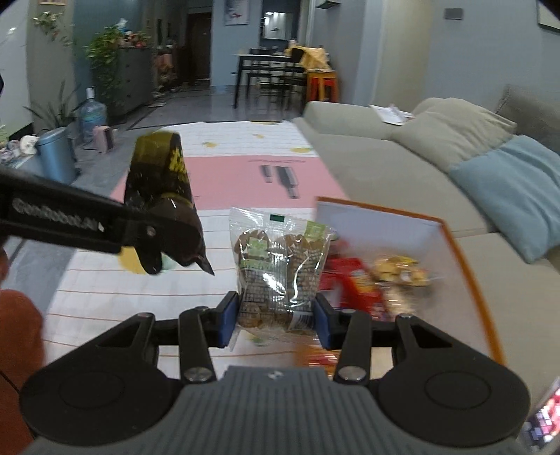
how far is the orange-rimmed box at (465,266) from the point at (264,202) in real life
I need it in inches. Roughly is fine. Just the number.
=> 16
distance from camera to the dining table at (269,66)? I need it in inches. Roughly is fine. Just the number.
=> 127
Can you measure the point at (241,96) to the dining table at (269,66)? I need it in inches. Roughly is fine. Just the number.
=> 26
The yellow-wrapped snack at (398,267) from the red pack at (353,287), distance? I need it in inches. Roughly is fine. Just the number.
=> 3
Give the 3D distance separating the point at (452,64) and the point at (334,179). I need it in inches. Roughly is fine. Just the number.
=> 53
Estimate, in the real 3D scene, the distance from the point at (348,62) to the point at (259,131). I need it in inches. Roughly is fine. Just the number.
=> 83
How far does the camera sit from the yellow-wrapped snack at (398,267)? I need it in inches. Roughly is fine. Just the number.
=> 13
